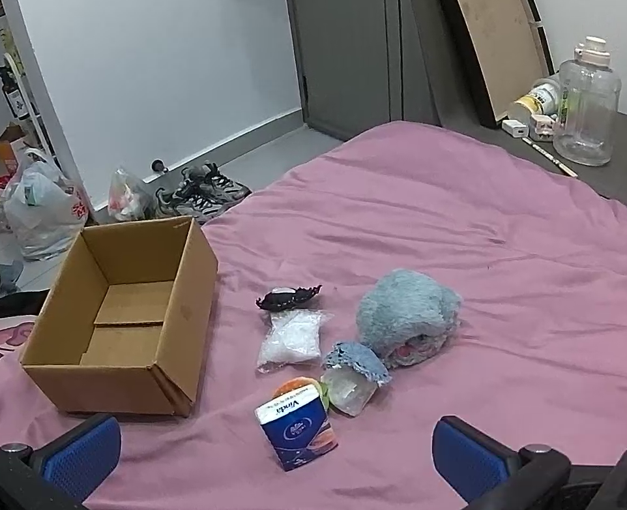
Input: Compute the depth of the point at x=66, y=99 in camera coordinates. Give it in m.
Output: 1.26
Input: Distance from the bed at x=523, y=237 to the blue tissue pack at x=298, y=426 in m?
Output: 0.39
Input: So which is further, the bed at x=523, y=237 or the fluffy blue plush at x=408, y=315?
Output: bed
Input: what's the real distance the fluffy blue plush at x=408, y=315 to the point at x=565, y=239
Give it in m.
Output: 0.29
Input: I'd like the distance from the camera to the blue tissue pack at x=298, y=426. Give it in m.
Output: 0.36
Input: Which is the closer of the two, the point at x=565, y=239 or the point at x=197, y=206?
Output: point at x=565, y=239
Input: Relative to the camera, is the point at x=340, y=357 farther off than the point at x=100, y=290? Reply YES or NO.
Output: NO
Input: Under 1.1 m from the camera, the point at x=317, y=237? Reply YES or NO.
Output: YES
